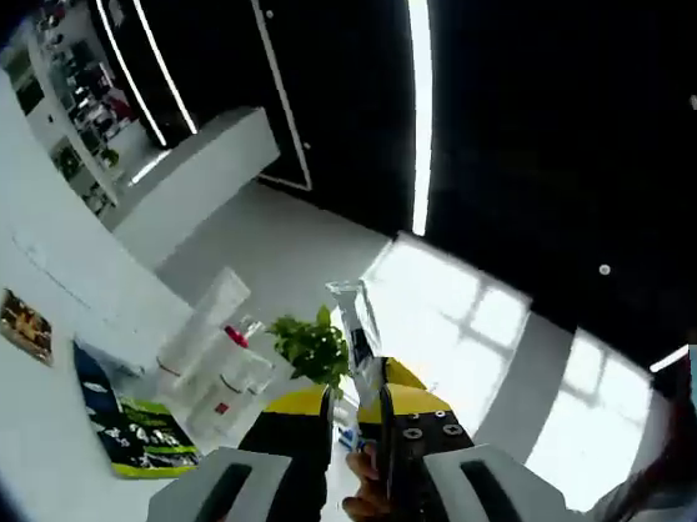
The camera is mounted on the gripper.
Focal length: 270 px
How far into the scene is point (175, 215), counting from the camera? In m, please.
approx. 2.32 m
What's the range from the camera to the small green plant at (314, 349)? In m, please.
approx. 0.86 m
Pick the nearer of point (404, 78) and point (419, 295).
point (404, 78)
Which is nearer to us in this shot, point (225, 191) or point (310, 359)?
point (310, 359)
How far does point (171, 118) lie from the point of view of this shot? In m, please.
approx. 3.30 m
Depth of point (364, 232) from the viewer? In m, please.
approx. 3.03 m
